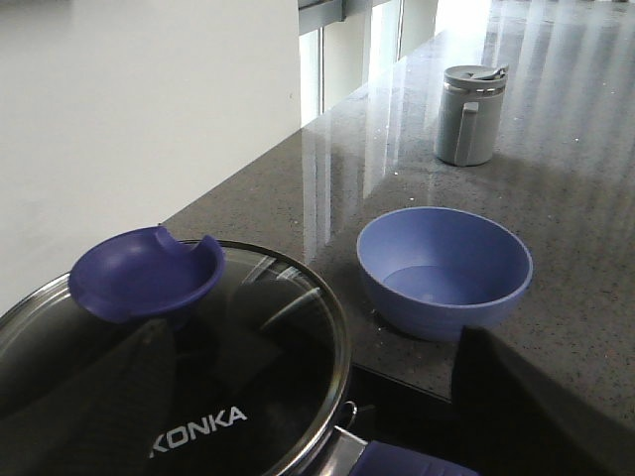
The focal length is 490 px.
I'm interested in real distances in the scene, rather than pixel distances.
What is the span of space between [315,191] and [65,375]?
45.6 cm

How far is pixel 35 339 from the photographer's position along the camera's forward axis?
232mm

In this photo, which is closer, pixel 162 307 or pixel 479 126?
pixel 162 307

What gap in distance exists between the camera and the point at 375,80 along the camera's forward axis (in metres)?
1.053

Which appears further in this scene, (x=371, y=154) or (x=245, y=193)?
(x=371, y=154)

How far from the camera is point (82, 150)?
0.454 meters

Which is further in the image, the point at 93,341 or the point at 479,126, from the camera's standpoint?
the point at 479,126

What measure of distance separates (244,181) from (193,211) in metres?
0.095

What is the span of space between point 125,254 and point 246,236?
0.340 m

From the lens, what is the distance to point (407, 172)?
0.689m

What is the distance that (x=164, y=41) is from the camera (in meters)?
0.509

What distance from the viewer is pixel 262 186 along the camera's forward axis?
0.653 meters

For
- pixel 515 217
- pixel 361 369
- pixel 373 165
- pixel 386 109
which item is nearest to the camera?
pixel 361 369

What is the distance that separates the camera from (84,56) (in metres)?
0.432

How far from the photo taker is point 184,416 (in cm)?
18.3

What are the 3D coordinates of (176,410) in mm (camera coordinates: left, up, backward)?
(53, -72, -185)

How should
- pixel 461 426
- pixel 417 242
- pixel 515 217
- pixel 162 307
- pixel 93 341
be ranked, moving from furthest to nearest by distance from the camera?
pixel 515 217
pixel 417 242
pixel 93 341
pixel 162 307
pixel 461 426

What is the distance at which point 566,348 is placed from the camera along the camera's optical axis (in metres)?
0.412

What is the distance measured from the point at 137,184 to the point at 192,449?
399mm

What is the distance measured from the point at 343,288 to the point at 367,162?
28.5 cm

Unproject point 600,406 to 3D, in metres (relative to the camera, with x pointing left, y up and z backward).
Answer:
(-0.209, -0.139, -0.365)

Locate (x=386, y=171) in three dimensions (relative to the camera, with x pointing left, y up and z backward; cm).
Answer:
(-9.7, 6.7, -69.3)

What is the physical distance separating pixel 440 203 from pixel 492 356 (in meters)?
0.535
